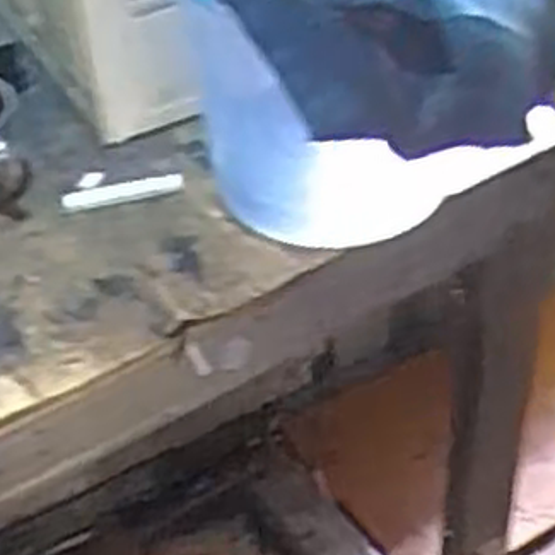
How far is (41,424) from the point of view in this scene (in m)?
0.742

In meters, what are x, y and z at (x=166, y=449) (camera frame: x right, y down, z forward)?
(-0.148, 0.230, 1.619)

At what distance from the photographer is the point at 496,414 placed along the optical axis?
1153 millimetres

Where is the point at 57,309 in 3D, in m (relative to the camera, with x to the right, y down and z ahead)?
(-0.142, 0.021, 0.783)

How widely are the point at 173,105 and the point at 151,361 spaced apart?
25.2 centimetres

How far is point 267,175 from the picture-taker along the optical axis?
946mm

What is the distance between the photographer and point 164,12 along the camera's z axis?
0.829 metres

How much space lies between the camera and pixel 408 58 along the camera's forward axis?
25.77 inches

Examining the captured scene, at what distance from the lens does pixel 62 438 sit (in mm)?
763

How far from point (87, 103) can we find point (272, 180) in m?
0.162

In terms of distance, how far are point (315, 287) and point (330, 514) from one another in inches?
32.10

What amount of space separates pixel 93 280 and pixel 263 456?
0.852m

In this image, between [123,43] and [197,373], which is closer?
[197,373]

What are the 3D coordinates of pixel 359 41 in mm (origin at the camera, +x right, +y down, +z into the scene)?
(44, -126, 646)

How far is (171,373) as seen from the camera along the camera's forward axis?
2.538 feet

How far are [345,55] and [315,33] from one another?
0.82 inches

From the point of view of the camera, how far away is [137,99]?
94.2cm

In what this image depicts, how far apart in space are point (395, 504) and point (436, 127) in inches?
37.45

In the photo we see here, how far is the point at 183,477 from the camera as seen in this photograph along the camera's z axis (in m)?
1.609
